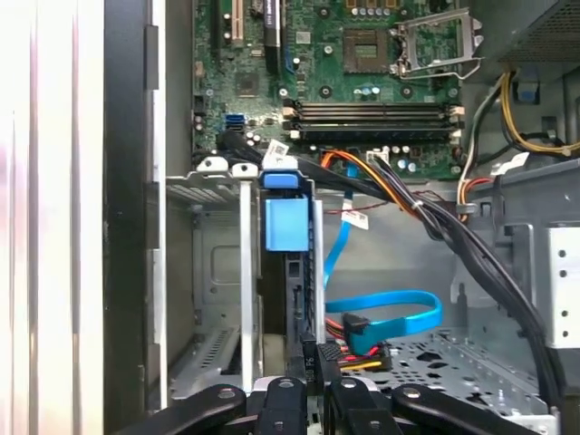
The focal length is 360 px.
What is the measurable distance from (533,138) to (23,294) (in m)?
0.502

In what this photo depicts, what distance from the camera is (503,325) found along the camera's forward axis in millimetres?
278

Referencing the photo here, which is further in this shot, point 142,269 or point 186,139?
point 186,139

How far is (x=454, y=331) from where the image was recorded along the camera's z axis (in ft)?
1.108

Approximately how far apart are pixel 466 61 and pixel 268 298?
0.272 meters

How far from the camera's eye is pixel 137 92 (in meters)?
0.165

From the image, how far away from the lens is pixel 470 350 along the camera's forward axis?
30.6 centimetres

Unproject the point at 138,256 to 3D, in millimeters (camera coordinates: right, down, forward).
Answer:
(-68, 15, 163)

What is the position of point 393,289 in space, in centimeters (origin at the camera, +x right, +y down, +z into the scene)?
(10.0, 6.3, 34.0)

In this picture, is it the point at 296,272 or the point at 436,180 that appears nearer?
the point at 296,272

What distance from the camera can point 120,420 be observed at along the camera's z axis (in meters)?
0.160

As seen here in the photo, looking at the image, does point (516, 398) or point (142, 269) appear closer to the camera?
point (142, 269)

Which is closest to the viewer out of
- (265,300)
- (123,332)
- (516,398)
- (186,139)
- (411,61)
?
(123,332)

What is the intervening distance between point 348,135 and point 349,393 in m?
0.236

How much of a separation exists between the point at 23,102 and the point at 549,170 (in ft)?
1.437

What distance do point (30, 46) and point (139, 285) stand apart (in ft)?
1.061

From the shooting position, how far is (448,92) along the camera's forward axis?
32.9 cm

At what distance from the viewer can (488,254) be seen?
9.44 inches

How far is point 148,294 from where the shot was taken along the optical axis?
6.50 inches

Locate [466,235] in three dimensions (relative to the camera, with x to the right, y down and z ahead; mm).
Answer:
(123, 9, 248)

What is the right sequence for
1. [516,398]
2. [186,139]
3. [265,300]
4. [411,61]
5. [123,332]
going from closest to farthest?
[123,332] < [265,300] < [516,398] < [186,139] < [411,61]

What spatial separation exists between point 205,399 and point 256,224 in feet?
0.325

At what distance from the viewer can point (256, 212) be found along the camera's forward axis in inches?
7.34
